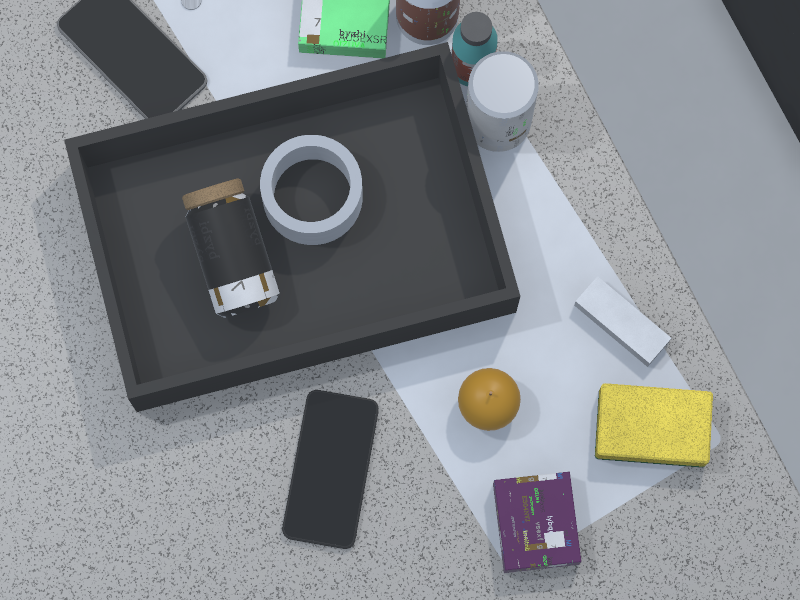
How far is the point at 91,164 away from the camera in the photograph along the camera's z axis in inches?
88.98

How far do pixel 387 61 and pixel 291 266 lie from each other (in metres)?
0.220

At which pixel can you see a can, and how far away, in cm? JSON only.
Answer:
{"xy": [501, 100], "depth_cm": 215.9}

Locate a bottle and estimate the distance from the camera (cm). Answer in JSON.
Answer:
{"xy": [472, 43], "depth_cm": 217.9}

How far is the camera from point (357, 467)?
7.216 ft

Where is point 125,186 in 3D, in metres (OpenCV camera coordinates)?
(-0.270, -0.112, 2.263)

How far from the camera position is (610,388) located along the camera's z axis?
2193 millimetres

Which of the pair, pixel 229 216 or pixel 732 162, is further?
pixel 732 162

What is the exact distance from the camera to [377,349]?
7.323ft

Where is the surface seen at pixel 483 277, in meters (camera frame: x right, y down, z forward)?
(0.081, -0.022, 2.245)

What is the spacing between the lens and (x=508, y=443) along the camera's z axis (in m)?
2.213

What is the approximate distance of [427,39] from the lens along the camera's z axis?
2.281 meters

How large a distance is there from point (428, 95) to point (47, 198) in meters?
0.389

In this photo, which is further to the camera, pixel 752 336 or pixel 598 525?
pixel 752 336

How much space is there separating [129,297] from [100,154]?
0.465ft

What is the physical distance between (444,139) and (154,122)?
0.288 m

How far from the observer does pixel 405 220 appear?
7.403ft

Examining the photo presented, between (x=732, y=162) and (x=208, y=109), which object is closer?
(x=208, y=109)

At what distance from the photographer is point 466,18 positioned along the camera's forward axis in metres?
2.178
